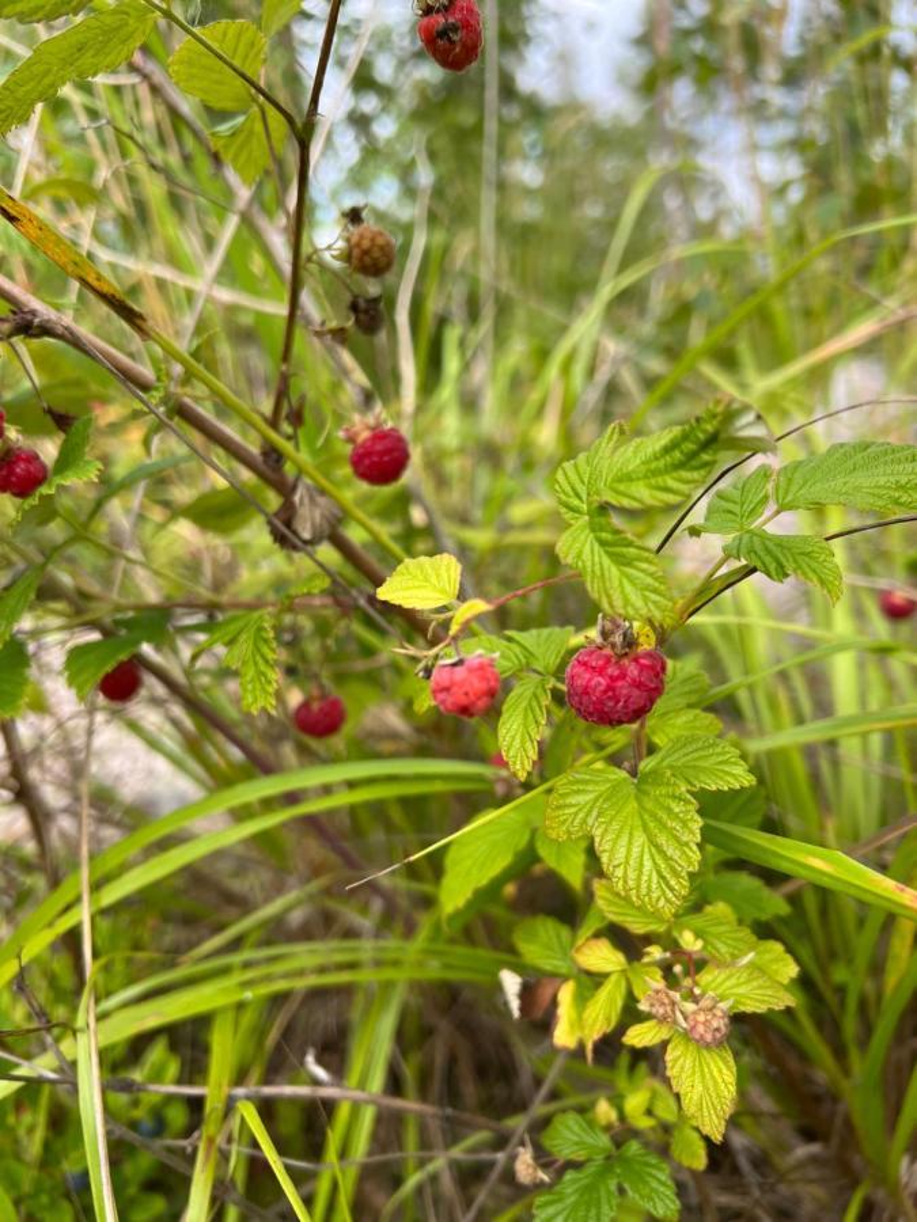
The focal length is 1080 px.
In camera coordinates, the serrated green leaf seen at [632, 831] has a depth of 16.4 cm.
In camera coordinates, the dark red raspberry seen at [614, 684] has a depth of 15.8 cm.
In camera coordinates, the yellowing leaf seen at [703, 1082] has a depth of 16.8 cm.
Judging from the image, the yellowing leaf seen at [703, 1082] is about 1.8 cm long.
